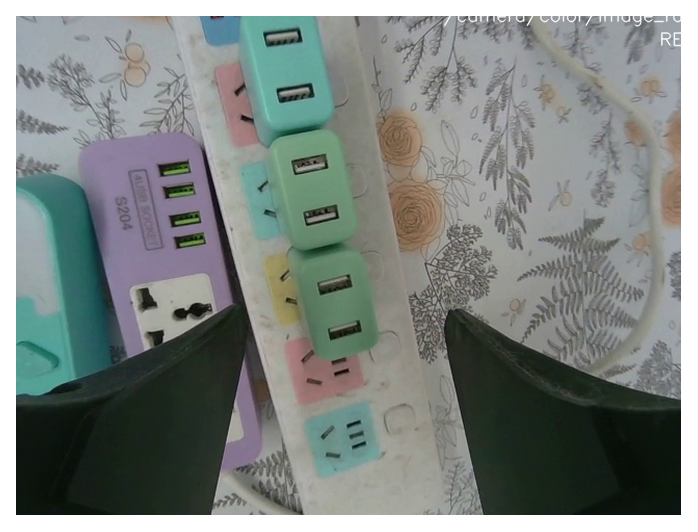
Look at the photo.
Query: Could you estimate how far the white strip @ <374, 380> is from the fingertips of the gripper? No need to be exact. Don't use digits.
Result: seven centimetres
